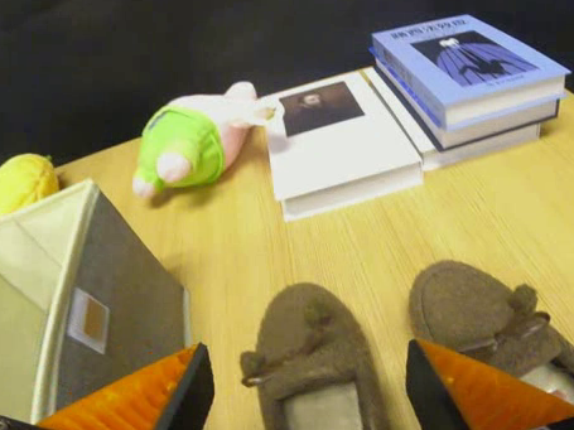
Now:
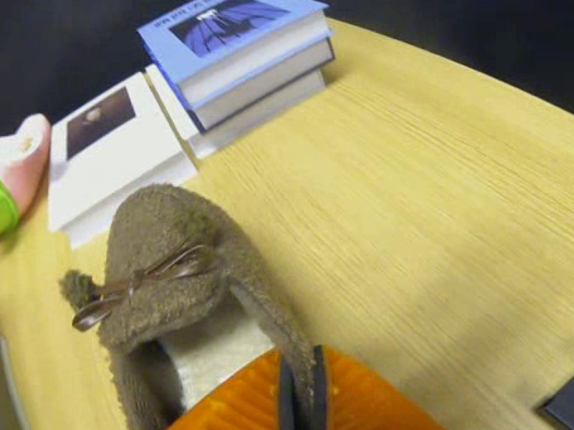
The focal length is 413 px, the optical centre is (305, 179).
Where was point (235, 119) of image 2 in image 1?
[466, 146]
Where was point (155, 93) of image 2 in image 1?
[382, 99]
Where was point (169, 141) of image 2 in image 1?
[407, 150]
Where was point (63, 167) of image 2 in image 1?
[284, 141]
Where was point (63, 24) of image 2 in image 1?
[286, 7]
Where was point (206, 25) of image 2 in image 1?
[454, 55]
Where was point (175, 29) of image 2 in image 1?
[419, 47]
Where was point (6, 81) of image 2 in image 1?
[212, 40]
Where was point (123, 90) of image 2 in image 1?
[342, 83]
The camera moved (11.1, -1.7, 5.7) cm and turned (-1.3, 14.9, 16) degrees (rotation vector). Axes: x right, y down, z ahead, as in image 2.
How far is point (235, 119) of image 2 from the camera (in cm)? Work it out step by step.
In image 1: (466, 146)
Lens distortion: too large to triangulate
Depth ≈ 39.6 cm
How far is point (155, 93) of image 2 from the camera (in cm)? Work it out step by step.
In image 1: (382, 99)
Lens distortion: too large to triangulate
Depth ≈ 51.3 cm
